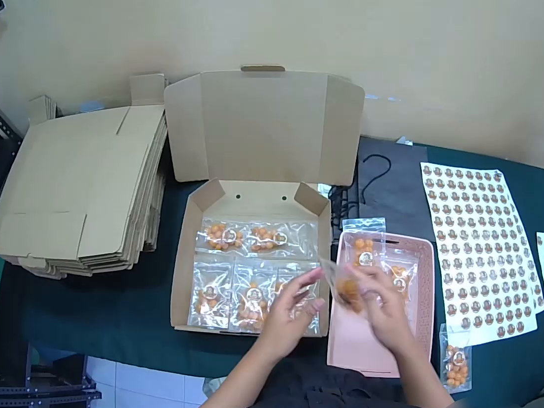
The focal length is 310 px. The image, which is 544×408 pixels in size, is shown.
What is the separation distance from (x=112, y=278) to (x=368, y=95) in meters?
0.780

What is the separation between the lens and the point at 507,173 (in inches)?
30.15

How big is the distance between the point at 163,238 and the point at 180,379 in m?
0.901

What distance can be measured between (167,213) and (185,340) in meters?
0.337

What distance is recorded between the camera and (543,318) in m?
0.556

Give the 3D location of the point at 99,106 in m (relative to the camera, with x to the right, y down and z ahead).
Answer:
(-0.489, -0.279, 0.727)

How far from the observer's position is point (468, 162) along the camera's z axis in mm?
792

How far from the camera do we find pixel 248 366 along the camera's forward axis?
39.1 cm

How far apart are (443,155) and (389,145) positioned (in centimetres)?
17.8

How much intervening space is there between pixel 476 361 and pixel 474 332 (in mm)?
75

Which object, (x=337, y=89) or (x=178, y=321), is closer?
(x=178, y=321)

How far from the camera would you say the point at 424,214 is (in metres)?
0.711

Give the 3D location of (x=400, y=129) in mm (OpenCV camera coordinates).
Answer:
(360, -221, 801)

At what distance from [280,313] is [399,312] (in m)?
0.167

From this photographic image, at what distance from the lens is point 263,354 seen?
0.390m

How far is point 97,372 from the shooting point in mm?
1231

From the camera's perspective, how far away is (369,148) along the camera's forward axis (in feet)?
2.682

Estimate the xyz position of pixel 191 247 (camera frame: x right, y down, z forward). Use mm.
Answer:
(-193, 100, 709)

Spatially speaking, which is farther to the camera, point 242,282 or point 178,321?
point 242,282

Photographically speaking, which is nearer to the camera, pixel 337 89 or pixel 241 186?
pixel 337 89

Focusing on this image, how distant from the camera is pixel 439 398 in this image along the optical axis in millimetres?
325
